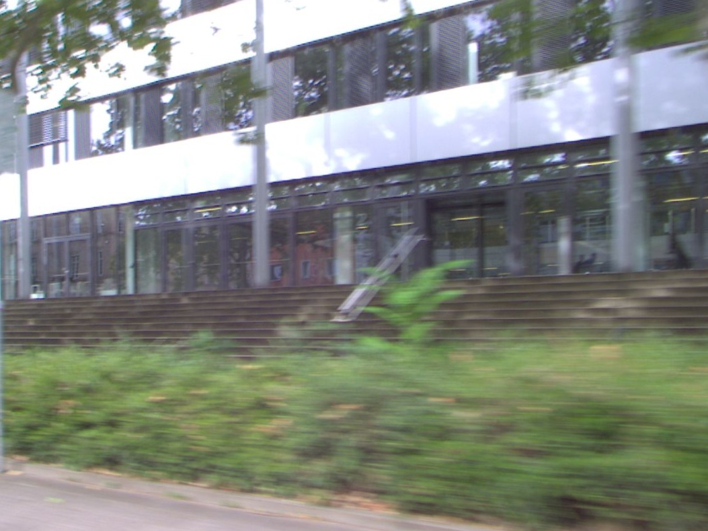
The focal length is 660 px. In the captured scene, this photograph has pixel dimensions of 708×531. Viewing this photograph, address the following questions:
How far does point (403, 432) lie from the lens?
15.4 feet

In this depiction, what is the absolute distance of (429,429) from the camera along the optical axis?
4665mm

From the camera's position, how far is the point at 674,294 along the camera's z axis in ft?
37.2

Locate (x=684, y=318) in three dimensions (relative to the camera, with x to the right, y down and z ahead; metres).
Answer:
(4.72, 0.78, 10.38)

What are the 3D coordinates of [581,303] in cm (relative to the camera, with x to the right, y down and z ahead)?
(369, 63, 1154)

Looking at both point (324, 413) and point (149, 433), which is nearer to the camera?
point (324, 413)

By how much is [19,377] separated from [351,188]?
1395 cm

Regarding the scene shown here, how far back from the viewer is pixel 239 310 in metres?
14.1

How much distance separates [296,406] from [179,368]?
2.29 m

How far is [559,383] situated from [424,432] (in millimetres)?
912

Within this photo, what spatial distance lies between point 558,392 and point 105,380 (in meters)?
4.79

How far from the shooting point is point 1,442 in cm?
576

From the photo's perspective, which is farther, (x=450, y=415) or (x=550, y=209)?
(x=550, y=209)

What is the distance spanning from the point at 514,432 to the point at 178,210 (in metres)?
21.8

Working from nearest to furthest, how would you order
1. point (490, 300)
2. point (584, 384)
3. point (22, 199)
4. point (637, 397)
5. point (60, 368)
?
1. point (637, 397)
2. point (584, 384)
3. point (60, 368)
4. point (490, 300)
5. point (22, 199)

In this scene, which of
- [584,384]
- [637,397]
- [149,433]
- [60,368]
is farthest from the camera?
[60,368]

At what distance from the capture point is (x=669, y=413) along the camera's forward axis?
3.90 m

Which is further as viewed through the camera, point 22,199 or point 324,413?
point 22,199

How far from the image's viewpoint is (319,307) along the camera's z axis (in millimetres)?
13378

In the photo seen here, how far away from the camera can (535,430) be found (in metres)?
4.04

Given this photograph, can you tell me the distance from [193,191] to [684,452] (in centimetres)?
1862

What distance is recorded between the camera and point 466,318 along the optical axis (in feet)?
39.0

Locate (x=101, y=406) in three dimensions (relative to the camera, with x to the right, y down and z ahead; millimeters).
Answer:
(-2367, 1270, 5872)
